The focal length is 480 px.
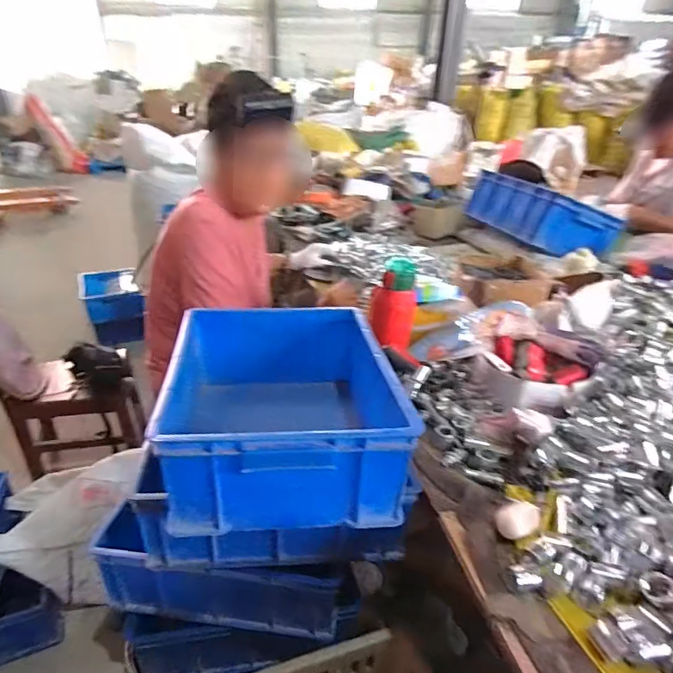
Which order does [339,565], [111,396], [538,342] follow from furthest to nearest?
[111,396] → [538,342] → [339,565]

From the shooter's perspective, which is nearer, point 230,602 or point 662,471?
point 662,471

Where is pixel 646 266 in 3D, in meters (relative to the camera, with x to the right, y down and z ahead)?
(0.788, -0.159, 1.338)

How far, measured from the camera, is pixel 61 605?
3.281ft

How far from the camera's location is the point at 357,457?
1.724ft

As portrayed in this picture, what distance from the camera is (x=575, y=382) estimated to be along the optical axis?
2.642 feet

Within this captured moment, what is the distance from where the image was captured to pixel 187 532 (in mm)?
530

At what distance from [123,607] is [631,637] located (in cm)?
72.6

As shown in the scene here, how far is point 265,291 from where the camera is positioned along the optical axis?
4.201 ft

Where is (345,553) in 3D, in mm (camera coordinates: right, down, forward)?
(11, 328, 675)

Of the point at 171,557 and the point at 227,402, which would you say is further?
the point at 227,402

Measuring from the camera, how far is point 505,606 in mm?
509

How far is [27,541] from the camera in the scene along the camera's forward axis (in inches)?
36.13

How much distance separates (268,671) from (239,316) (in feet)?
1.950

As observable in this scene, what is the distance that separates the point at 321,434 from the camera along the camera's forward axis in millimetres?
497

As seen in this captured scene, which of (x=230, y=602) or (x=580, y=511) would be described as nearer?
(x=580, y=511)

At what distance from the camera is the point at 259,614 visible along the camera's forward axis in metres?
0.731

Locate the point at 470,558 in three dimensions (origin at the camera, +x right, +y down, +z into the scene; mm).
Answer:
(166, 279, 570)

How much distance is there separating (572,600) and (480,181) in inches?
58.28

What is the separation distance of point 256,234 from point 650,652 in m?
1.055

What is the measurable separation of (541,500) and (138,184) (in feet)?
8.159

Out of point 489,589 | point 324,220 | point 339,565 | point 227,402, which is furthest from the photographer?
point 324,220

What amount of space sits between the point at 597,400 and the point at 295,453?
21.72 inches
